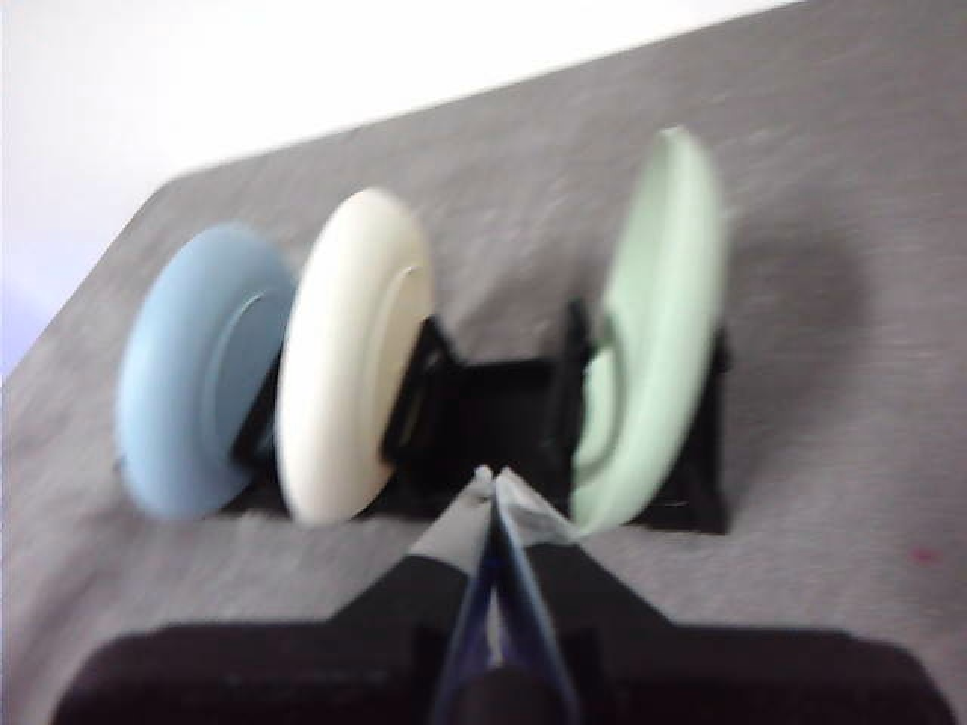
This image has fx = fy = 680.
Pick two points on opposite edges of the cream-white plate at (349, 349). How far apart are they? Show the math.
Real size ≈ 18.4 cm
Opposite edges: (308, 525), (391, 195)
Size in pixels = √((391 - 308)² + (525 - 195)²) = 340 px
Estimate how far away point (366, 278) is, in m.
0.33
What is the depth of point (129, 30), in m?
0.83
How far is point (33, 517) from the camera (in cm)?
62.2
